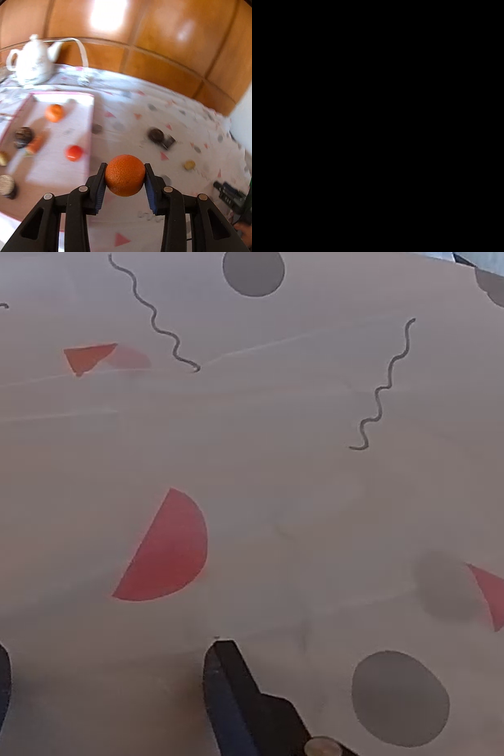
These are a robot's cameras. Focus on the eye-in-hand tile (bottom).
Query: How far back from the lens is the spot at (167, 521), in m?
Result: 0.152
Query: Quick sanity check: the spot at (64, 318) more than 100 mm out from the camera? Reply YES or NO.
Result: YES
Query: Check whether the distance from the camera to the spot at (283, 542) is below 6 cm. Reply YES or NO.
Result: NO
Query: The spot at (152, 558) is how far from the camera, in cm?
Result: 14.2
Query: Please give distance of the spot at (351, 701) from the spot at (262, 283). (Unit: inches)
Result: 7.5
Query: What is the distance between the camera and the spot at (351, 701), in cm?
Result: 12.4
